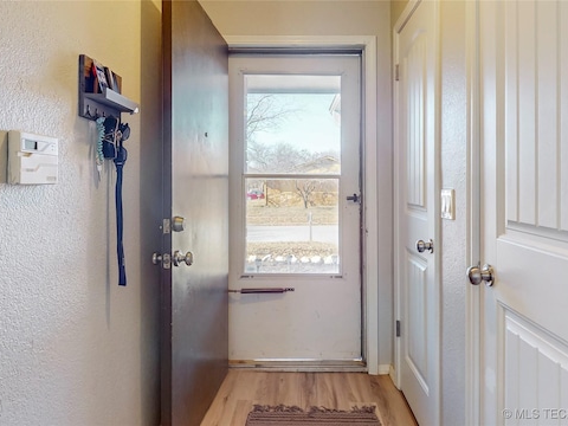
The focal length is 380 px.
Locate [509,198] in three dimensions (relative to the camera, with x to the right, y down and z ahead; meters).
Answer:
(0.61, -0.04, 0.98)

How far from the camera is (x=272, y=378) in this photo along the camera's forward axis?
2.21 metres

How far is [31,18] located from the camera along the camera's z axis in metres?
0.93

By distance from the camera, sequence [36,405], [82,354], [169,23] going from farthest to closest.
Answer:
[169,23], [82,354], [36,405]

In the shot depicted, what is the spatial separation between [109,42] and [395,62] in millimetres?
1464

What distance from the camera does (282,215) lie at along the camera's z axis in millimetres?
2314

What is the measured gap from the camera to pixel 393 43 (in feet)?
6.93

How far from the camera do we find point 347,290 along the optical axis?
229cm

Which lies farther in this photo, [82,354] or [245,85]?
[245,85]

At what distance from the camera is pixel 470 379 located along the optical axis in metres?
1.18

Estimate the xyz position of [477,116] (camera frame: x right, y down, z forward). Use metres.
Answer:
(0.60, -0.30, 1.14)

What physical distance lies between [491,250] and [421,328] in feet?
2.51

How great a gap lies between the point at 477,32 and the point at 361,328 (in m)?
1.71

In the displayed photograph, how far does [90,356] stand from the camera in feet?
3.92

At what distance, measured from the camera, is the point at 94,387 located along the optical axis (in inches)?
47.6

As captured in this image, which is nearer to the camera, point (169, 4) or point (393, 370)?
point (169, 4)

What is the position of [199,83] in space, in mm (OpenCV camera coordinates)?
(-378, -583, 1717)

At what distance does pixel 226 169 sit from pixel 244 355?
113 cm

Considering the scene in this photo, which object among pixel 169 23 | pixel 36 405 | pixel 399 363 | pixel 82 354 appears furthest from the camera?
pixel 399 363

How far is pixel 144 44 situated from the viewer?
1544 millimetres

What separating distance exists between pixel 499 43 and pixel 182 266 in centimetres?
132

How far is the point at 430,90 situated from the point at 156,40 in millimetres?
1190

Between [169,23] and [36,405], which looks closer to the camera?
[36,405]
